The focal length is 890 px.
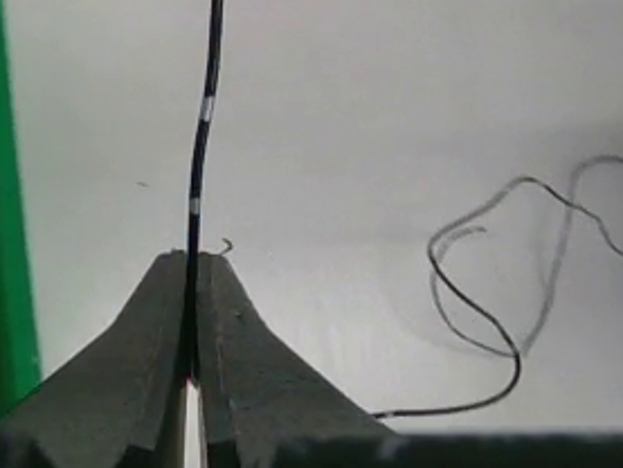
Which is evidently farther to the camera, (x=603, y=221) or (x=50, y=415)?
(x=603, y=221)

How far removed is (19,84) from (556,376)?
1.056ft

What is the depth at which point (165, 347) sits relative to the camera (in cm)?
9.9

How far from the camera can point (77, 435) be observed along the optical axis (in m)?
0.073

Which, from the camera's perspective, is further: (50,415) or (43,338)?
(43,338)

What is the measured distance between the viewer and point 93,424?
7.7 centimetres

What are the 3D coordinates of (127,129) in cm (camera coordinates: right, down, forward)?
(-9.7, -5.3, 44.2)

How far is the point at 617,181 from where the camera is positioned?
1.735ft

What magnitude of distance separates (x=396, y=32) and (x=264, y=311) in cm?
17.5

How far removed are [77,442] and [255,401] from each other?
0.019 m

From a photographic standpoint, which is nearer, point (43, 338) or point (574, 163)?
point (43, 338)

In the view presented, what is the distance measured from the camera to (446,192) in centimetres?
49.3

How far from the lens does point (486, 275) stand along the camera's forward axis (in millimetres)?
493

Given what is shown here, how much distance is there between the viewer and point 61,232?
0.424 meters

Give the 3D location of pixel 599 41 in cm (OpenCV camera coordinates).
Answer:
(16.7, -11.4, 54.1)

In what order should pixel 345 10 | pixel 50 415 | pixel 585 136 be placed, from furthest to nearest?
pixel 585 136
pixel 345 10
pixel 50 415

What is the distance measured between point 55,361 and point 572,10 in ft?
1.180

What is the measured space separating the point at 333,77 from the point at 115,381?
16.02 inches

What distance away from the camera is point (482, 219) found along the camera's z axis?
0.497 metres

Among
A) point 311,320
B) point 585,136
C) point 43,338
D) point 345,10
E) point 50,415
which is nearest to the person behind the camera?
point 50,415

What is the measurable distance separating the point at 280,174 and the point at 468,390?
149mm

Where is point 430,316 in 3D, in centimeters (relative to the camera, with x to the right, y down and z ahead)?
(5.9, 4.3, 47.8)

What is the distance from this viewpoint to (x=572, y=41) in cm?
53.5
